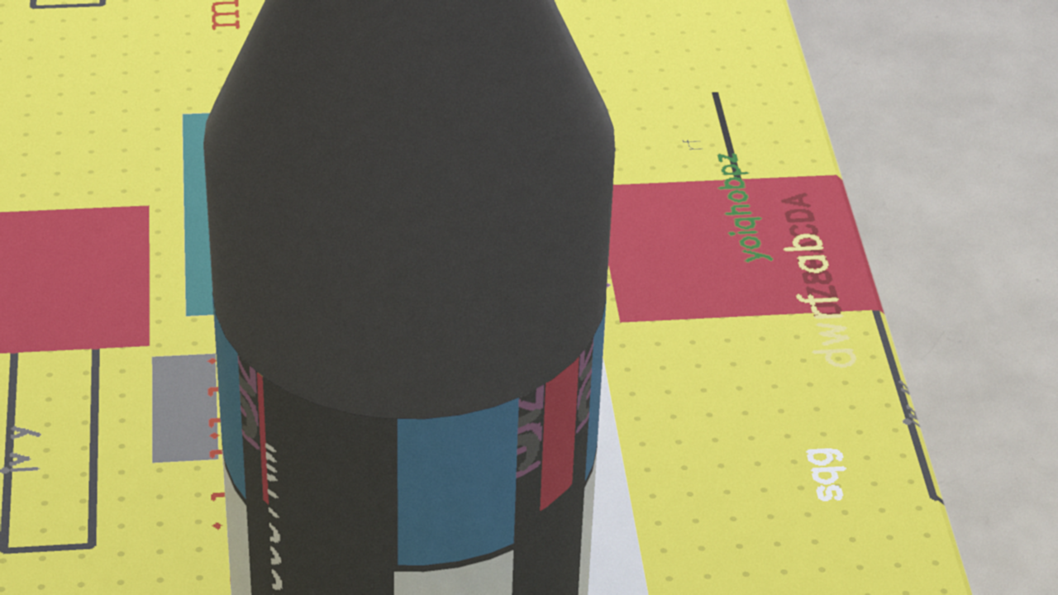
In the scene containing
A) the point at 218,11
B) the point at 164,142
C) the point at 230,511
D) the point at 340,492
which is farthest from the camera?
the point at 218,11

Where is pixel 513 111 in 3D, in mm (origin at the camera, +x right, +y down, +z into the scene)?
(-3, -32, 468)

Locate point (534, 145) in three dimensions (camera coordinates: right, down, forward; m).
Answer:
(0.001, -0.027, 0.472)

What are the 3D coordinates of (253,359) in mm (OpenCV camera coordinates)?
(-51, 11, 500)

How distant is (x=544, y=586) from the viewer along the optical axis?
1.769 ft

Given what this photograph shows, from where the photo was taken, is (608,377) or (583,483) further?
(608,377)

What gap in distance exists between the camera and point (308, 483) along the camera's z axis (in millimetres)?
510

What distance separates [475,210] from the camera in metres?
0.469

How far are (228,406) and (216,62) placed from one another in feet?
1.060

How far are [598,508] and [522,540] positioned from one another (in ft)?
0.539

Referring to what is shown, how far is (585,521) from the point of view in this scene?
547 millimetres

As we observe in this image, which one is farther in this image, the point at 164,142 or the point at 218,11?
the point at 218,11

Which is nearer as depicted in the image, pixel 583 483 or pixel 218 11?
pixel 583 483

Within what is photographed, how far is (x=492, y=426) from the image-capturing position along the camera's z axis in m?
0.499

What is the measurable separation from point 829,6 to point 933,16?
78mm

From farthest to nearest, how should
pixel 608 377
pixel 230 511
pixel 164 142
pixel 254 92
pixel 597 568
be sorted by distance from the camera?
pixel 164 142, pixel 608 377, pixel 597 568, pixel 230 511, pixel 254 92

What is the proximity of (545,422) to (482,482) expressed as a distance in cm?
1.6

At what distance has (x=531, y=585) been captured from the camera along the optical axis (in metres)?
0.536

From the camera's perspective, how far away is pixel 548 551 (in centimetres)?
53.4

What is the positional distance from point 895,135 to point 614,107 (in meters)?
1.119

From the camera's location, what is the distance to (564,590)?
1.798 feet

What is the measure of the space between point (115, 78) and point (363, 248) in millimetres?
369

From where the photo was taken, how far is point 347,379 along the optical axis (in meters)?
0.488
